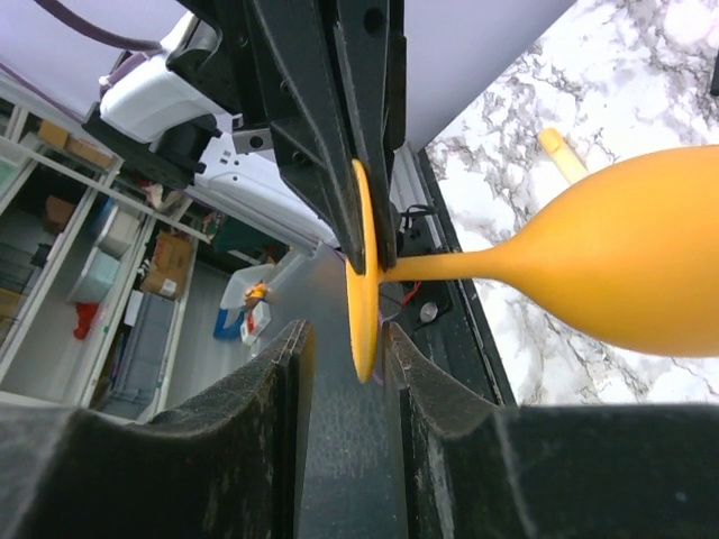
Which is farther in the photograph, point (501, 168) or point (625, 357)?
point (501, 168)

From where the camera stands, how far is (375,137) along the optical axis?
0.145m

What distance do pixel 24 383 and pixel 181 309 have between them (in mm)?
765

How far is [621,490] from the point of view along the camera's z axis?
0.095 feet

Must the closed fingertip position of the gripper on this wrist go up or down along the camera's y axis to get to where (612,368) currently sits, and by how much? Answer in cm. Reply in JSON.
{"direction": "down", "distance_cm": 6.8}

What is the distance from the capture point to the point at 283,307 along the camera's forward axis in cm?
96.7

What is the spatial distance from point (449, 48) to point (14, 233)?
2.468m

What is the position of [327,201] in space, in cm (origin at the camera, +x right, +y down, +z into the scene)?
(-1.4, -2.8, 17.4)

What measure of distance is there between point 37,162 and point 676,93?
266.5 cm

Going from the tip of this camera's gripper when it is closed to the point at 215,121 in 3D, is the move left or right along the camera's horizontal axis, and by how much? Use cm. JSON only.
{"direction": "left", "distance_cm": 16.3}

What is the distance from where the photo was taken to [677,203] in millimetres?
130

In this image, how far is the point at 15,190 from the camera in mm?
2114

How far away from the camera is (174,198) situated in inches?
100.26

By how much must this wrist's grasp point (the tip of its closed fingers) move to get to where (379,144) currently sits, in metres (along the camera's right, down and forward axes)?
(0.011, -0.062, -0.004)

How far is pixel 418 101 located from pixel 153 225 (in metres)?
2.216

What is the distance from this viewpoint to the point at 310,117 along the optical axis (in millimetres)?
144

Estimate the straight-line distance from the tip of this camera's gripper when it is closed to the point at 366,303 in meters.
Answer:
0.018

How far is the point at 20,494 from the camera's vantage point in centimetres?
2.9

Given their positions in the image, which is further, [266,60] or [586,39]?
[586,39]

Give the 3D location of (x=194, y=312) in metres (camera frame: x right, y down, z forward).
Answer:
(-1.052, 0.250, 2.749)

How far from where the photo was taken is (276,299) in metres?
1.010

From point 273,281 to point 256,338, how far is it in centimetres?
14.1

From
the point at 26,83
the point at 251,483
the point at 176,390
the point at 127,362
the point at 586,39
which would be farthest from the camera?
the point at 176,390

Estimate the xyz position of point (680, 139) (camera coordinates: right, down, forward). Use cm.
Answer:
(31.6, -13.2, 43.3)

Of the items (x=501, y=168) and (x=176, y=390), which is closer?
(x=501, y=168)

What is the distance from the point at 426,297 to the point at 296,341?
514mm

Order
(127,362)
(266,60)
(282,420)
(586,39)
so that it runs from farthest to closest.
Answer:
(127,362), (586,39), (266,60), (282,420)
